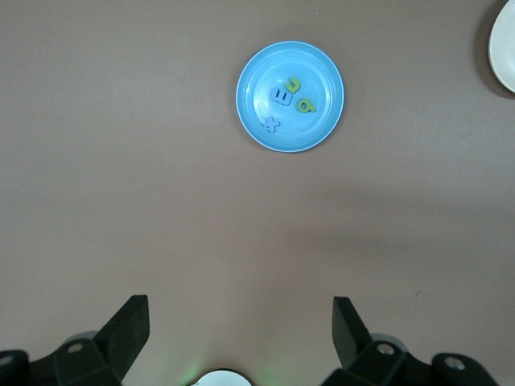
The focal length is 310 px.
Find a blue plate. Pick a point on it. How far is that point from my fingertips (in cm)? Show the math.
Where the fingertips would meet: pixel (240, 314), depth ~ 16.4 cm
Blue plate: pixel (290, 94), depth ~ 59.0 cm
Ahead = object depth - fingertip depth = 59.0 - 16.4 = 42.6 cm
Right of the fingertips ~ 6.9 cm
Down from the fingertips ~ -25.5 cm
Distance = sqrt(ahead**2 + right**2 + down**2) = sqrt(42.6**2 + 6.9**2 + (-25.5)**2) = 50.1 cm
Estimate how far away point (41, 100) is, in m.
0.619
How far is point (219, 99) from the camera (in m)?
0.606
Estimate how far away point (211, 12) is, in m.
0.578
